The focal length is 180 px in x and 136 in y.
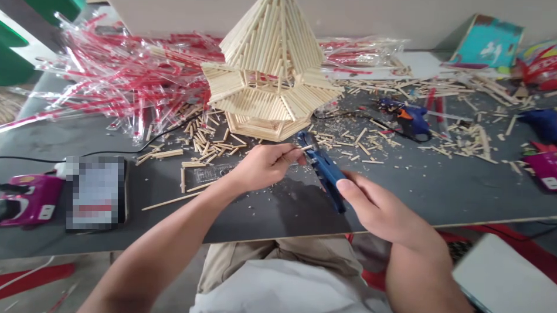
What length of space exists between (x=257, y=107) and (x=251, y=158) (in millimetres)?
106

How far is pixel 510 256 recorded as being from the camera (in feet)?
1.344

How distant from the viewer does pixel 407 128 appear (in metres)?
0.436

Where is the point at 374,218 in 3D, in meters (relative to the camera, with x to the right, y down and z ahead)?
(0.102, 0.089, 0.199)

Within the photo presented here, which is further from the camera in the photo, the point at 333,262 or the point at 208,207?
the point at 333,262

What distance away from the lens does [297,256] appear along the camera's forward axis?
0.359m

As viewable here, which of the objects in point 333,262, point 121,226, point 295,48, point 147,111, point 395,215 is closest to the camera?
point 395,215

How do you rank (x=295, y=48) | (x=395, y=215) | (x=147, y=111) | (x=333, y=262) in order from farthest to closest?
(x=147, y=111)
(x=333, y=262)
(x=295, y=48)
(x=395, y=215)

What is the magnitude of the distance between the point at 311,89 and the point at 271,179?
0.200 metres

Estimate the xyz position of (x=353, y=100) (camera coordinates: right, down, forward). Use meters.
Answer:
(0.177, -0.175, 0.468)

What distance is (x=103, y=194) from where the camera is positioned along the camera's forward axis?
0.274m

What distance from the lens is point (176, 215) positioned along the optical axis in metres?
0.234

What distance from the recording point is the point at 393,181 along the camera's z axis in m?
0.363

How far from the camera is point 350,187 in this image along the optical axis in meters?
0.225

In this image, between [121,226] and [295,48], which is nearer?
[295,48]

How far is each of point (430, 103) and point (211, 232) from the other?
0.606 metres

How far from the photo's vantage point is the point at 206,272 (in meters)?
0.366

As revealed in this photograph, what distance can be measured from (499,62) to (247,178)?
0.796 m

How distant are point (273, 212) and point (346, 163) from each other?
0.623 ft

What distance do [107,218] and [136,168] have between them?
4.53 inches

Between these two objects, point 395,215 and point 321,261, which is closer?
point 395,215

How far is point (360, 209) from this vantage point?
0.210 meters

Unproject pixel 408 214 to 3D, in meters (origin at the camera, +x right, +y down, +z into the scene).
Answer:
(0.140, 0.085, 0.204)
